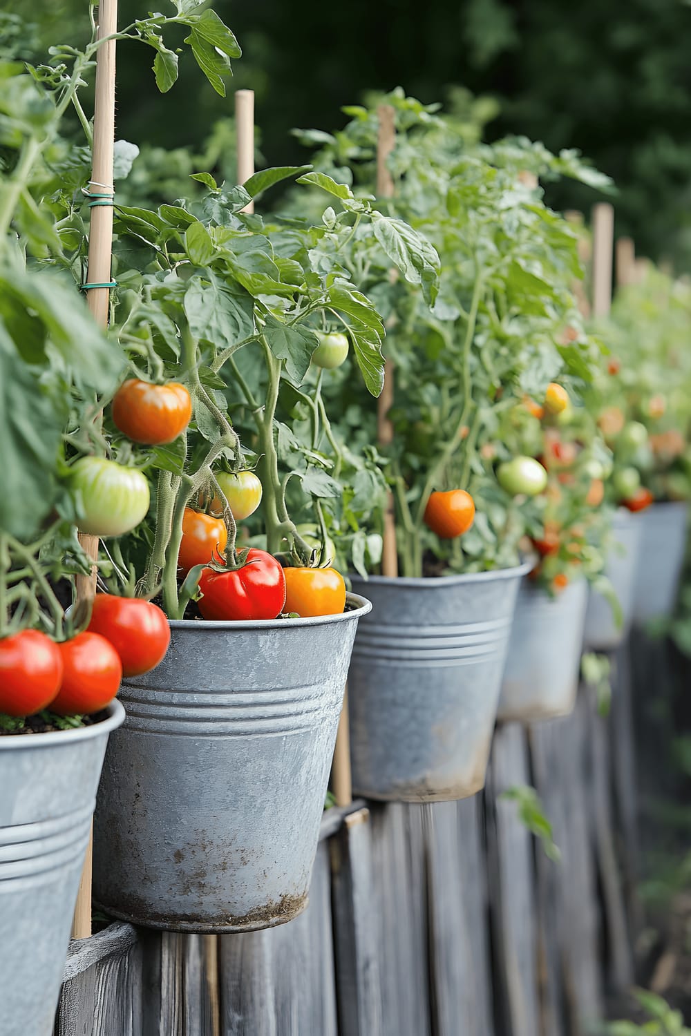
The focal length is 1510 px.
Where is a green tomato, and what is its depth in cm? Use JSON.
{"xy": [108, 496], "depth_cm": 117.4}
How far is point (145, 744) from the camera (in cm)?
139.3
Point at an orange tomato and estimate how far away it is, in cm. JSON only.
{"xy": [151, 411], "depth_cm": 122.2}
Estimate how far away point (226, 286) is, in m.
1.34
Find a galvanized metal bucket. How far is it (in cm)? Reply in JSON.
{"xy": [224, 774], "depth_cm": 138.9}
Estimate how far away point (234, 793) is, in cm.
139.7
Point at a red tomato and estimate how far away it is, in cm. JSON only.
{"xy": [244, 590], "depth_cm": 138.2}
